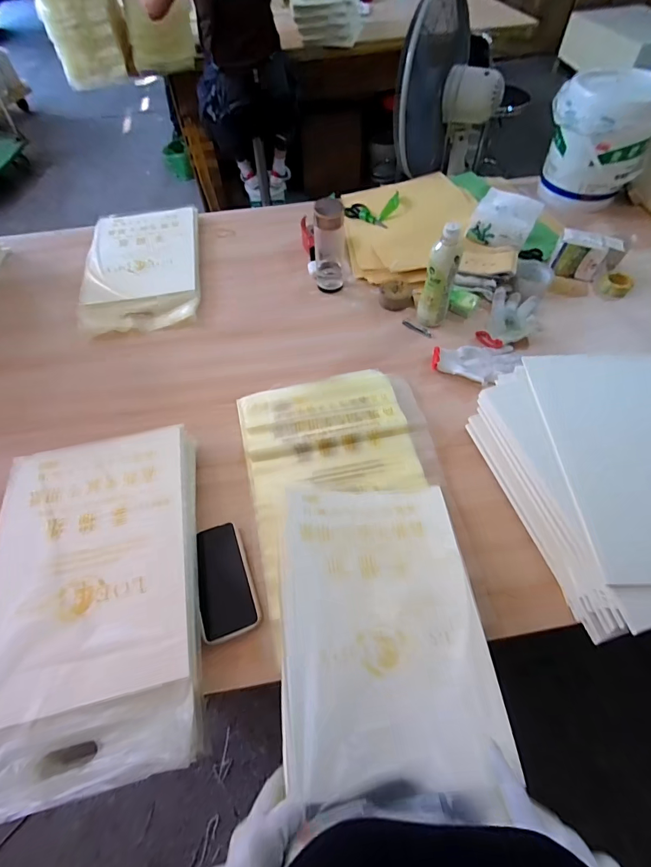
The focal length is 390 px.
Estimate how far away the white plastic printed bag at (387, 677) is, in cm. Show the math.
Endpoints: (425, 488), (425, 791)
True size ≈ 38.1 cm
Size in pixels = 791 − 488 = 303 px
Depth = focal length × true size / size in pixels = 390 × 38.1 / 303 = 49.0 cm
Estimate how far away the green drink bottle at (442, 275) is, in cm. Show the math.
Endpoints: (453, 222), (427, 327)
True size ≈ 22.1 cm
Size in pixels = √((453 − 427)² + (327 − 222)²) = 108 px
Depth = focal length × true size / size in pixels = 390 × 22.1 / 108 = 79.8 cm
